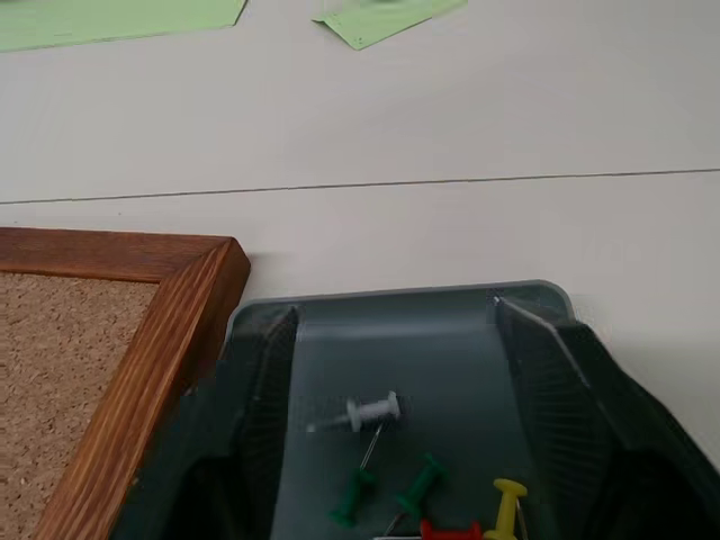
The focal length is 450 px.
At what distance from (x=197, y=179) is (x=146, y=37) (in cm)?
14.7

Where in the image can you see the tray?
[450, 338]

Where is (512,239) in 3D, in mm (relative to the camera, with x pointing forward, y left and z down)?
(147, -53, -10)

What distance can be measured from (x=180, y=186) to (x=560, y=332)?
160mm

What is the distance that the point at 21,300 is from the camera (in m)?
0.140

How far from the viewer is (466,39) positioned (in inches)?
8.65

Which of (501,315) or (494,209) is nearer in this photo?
(501,315)

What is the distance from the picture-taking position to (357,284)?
0.144m

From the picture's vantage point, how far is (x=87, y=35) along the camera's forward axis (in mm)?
283

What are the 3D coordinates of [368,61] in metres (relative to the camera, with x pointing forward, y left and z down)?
(0.220, -0.007, -0.104)

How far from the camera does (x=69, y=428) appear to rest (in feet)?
0.371

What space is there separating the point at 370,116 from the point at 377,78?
0.095 feet

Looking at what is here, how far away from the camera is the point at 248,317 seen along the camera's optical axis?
13.0 cm

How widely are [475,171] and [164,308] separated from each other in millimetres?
118

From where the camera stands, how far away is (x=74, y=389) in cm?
11.9

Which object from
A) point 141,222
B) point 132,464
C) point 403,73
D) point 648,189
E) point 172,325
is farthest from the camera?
point 403,73

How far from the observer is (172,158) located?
0.195m

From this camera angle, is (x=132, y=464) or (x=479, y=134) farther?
(x=479, y=134)
